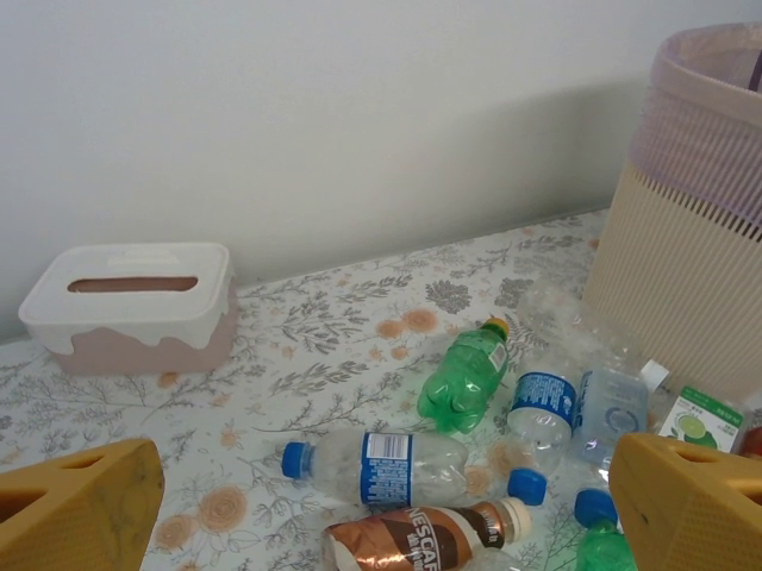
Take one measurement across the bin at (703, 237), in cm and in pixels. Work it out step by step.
Physical size ~ 32.3 cm
Edge pixels: (672, 36), (672, 375)
Apparent size = 375 - 36 = 339 px
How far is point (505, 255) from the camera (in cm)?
67.2
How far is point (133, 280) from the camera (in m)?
0.496
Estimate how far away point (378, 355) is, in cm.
53.2
